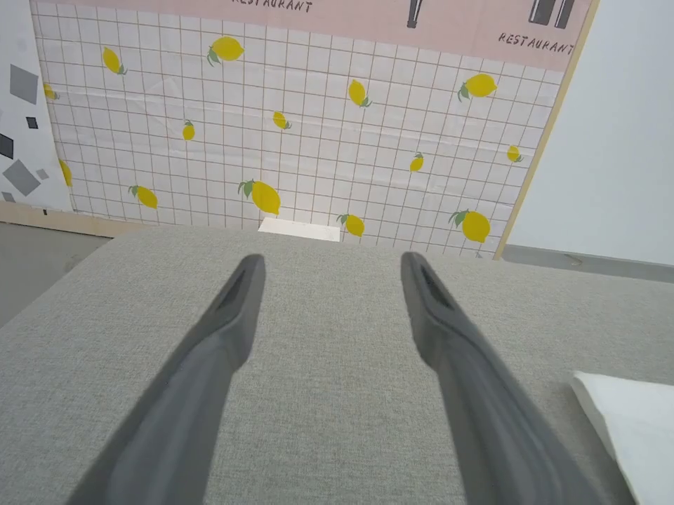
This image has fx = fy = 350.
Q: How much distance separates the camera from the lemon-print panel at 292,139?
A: 87.8 centimetres
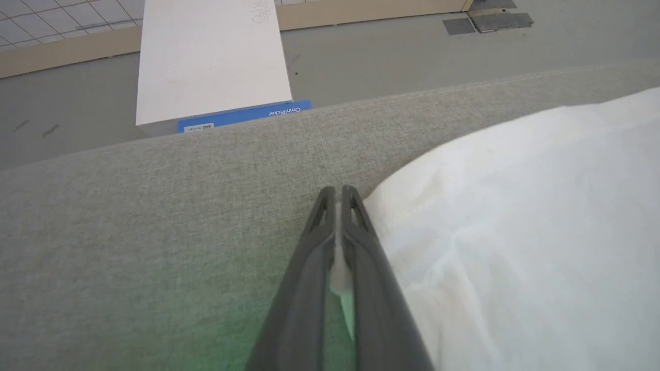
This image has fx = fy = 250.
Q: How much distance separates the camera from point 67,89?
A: 53.2 centimetres
